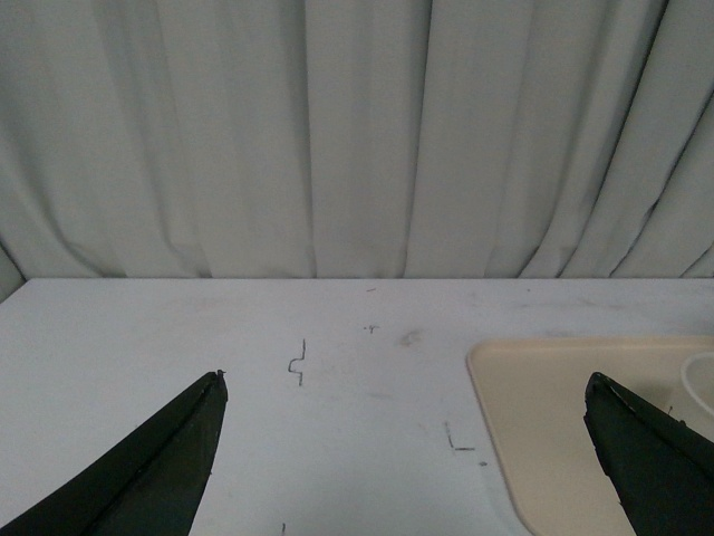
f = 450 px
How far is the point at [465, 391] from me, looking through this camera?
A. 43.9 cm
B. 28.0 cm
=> A. 43.9 cm
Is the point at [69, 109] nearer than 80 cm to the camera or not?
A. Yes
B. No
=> A. Yes
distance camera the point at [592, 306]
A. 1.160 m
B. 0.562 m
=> B. 0.562 m
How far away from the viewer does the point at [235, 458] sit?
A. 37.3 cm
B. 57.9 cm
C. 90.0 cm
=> A. 37.3 cm
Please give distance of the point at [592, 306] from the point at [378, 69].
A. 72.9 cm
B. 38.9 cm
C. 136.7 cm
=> B. 38.9 cm
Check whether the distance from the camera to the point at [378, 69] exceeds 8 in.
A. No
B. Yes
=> B. Yes
